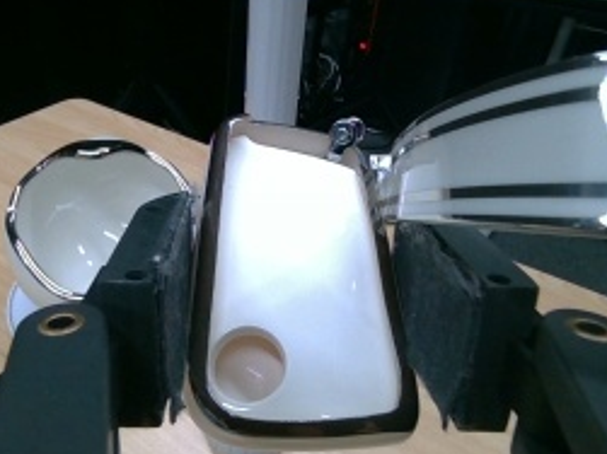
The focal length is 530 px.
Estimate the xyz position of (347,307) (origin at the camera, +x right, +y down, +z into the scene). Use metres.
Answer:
(0.007, 0.014, 0.094)

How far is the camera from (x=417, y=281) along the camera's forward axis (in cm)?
9.5

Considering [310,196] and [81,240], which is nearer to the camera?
[310,196]

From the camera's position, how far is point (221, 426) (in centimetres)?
8.0

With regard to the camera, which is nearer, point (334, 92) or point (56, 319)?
point (56, 319)

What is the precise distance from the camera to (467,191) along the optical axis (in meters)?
0.074

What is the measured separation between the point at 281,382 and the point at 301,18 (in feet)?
0.445

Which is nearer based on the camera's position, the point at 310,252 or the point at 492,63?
the point at 310,252

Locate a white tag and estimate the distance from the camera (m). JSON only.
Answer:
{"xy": [296, 281], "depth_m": 0.096}

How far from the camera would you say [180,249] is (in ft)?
0.289

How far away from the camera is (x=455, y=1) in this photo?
1437mm

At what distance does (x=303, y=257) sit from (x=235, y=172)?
2.7 centimetres

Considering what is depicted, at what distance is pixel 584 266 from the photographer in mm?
1560

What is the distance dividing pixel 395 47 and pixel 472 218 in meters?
1.861

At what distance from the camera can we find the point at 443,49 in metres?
1.528

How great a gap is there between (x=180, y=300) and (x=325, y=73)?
191.0cm

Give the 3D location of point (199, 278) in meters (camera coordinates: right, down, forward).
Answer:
(-0.019, 0.009, 0.094)

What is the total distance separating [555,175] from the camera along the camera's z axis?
6.4 cm
